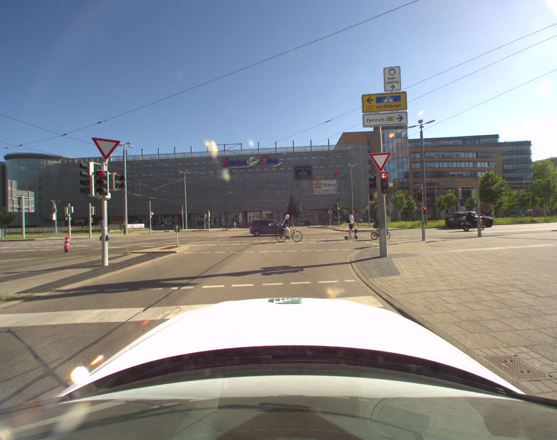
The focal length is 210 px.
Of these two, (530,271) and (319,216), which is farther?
(319,216)

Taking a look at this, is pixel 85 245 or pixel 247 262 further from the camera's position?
pixel 85 245

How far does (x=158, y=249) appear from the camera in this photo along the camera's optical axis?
33.9ft

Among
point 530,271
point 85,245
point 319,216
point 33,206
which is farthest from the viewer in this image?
point 319,216

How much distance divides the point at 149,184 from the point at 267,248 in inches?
2700

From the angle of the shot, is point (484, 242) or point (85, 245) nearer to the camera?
point (484, 242)

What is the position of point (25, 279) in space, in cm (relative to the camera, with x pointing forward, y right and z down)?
(546, -674, 158)

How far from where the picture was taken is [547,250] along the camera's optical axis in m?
7.36

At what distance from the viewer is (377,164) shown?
8.01 metres

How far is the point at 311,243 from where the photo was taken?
12.7m

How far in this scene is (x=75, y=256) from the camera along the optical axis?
9376 millimetres

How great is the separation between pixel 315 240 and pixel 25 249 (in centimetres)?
1833

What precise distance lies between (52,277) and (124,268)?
1.59m

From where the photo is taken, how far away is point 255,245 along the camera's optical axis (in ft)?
40.3

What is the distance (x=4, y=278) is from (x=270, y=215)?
5816cm

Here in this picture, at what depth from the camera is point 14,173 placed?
2622 inches

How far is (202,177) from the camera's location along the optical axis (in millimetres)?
64031

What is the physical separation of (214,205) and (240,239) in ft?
167

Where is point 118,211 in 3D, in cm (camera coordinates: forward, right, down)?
(6587, -5185, -238)

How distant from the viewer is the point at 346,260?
309 inches

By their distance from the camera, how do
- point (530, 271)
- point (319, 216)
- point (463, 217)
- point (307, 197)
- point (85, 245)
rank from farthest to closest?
point (307, 197) > point (319, 216) > point (463, 217) > point (85, 245) > point (530, 271)

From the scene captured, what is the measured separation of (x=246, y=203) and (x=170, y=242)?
48.3 meters

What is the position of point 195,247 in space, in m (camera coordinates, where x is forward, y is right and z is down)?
(11.85, -4.97, 1.59)
